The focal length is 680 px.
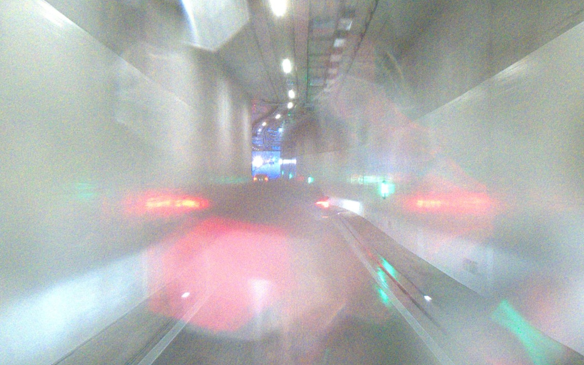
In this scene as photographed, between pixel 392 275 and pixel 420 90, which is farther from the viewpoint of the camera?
pixel 420 90

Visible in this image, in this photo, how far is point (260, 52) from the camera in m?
17.6

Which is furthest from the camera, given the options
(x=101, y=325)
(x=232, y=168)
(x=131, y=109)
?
(x=232, y=168)

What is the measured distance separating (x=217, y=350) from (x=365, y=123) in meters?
23.1

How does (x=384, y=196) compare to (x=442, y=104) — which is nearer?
(x=442, y=104)

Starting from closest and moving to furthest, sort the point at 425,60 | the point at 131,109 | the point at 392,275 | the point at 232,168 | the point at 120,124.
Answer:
1. the point at 120,124
2. the point at 131,109
3. the point at 392,275
4. the point at 425,60
5. the point at 232,168

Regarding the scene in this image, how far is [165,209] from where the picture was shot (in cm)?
1061

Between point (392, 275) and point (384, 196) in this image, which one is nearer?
point (392, 275)

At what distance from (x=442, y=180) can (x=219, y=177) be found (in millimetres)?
6588

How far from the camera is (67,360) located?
6.49 m

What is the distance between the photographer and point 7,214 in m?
4.96

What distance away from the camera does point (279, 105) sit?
103ft

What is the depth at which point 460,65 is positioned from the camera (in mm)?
11407

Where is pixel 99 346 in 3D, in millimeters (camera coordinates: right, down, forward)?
(-1924, 1558, 6791)

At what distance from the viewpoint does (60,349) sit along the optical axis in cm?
646

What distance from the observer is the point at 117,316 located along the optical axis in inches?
308

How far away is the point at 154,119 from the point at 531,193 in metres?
5.33

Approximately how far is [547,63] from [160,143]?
570 cm

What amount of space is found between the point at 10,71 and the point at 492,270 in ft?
22.8

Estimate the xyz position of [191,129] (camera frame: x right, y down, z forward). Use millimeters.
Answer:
(-1956, -995, 13336)

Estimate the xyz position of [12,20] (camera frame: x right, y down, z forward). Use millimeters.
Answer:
(-2086, -1155, 5160)

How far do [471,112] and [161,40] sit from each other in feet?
16.4

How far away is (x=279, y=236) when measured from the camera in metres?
20.9
